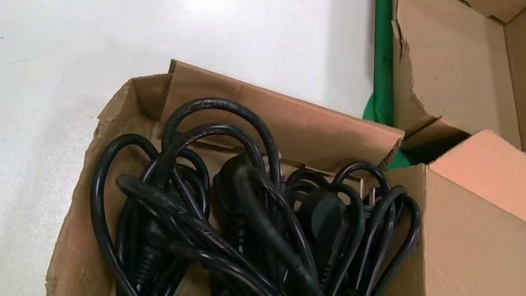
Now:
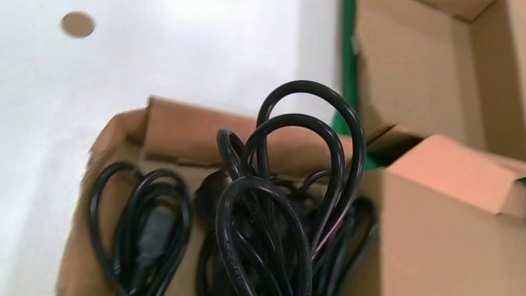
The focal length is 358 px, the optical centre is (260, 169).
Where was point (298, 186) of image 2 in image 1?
[329, 180]
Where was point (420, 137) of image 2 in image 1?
[468, 133]
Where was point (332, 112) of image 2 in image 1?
[364, 103]
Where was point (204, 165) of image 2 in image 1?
[225, 148]
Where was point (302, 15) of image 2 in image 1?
[334, 0]
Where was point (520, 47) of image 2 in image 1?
out of view
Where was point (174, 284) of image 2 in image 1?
[185, 282]
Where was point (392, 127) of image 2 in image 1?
[436, 119]
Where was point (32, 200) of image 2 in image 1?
[25, 173]
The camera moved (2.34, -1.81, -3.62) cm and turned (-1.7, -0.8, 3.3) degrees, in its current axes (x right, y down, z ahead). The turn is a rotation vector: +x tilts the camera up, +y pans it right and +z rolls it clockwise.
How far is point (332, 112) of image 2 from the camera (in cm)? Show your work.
Match in image 1: (364, 103)
Lens distortion: small
Without the rotation = (364, 103) rotated by (1.7, 0.8, -3.3) degrees = (366, 86)
Disparity in x = 366 − 332 = 34 px
Pixels from centre = 366 − 260 = 106 px
Depth = (focal length × move right − pixels from centre × move ahead) / disparity = (358 × 2.34 − 106 × (-3.62)) / 34 = (837.72 − (-383.72)) / 34 = 1221.44 / 34 = 35.9 cm
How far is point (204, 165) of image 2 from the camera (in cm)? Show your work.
Match in image 1: (225, 148)
Lens distortion: small
Without the rotation = (225, 148) rotated by (1.7, 0.8, -3.3) degrees = (229, 139)
Disparity in y = 139 − 165 = -26 px
Pixels from centre = 139 − 169 = -30 px
Depth = (focal length × move down − pixels from centre × move ahead) / disparity = (358 × (-1.81) − (-30) × (-3.62)) / (-26) = (-647.98 − 108.6) / (-26) = -756.58 / (-26) = 29.1 cm
